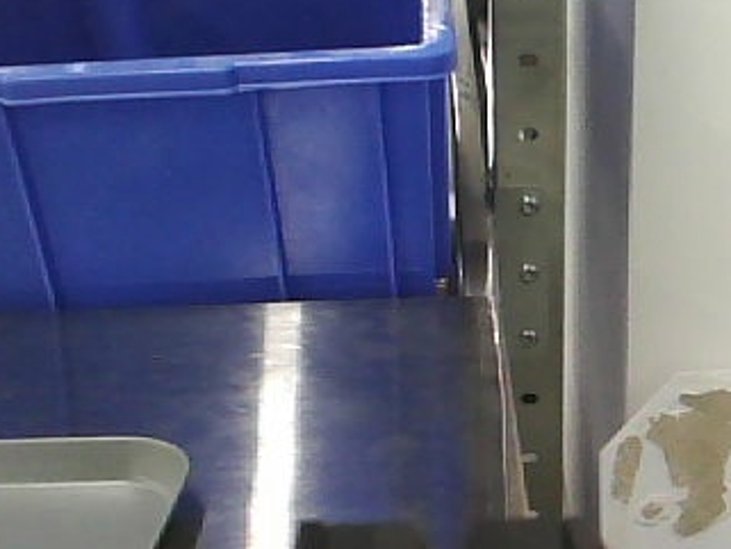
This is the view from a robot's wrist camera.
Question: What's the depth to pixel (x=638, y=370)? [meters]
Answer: 0.871 m.

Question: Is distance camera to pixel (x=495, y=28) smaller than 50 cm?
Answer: No.

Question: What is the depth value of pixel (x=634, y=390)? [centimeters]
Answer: It's about 87.6 cm away.

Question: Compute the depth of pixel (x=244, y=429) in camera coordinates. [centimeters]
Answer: Pixel (x=244, y=429) sits about 49.4 cm away.

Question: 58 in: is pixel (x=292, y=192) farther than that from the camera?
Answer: No.

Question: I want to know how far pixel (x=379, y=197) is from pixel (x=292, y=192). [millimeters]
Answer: About 48 mm apart.

